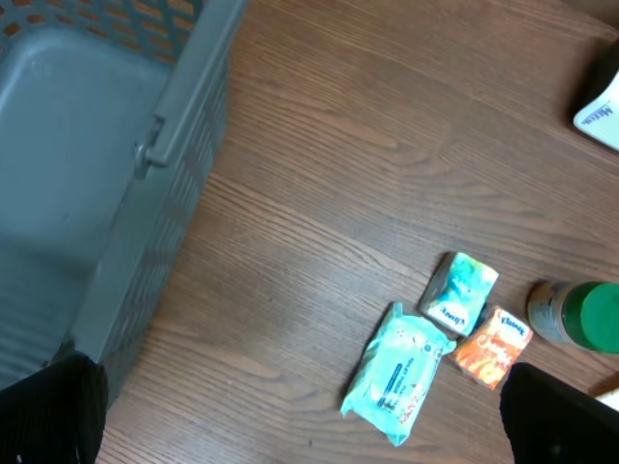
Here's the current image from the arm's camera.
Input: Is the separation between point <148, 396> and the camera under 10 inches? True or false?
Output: false
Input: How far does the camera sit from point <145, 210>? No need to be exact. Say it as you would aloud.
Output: seven inches
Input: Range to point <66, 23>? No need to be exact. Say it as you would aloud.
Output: sixteen inches
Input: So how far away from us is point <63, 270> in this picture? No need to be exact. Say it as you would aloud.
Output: sixteen inches
